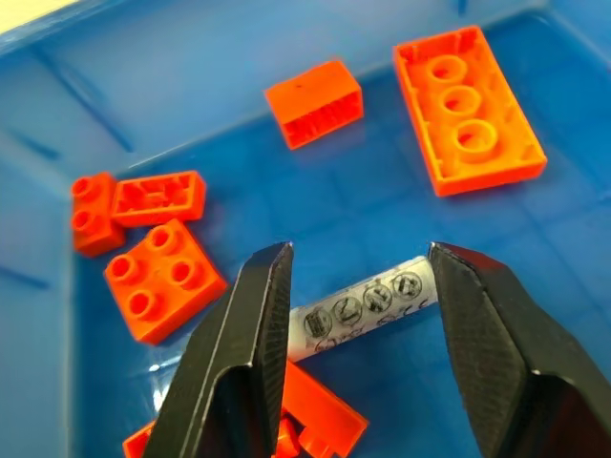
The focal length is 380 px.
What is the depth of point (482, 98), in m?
0.135
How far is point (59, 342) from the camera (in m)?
0.136
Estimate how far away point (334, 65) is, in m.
0.153
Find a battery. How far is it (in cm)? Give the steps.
Location: (368, 304)
Edges: (349, 287), (368, 331)
Apparent size = √((368 − 349)² + (331 − 287)²) = 48 px
Real size ≈ 1.5 cm
Distance from the camera = focal length × real size / apparent size = 380 × 1.5 / 48 = 11.9 cm
